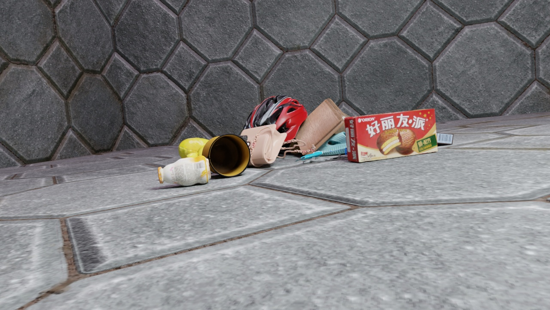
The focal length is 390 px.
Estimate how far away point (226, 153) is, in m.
0.908
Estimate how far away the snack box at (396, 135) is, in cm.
100.4
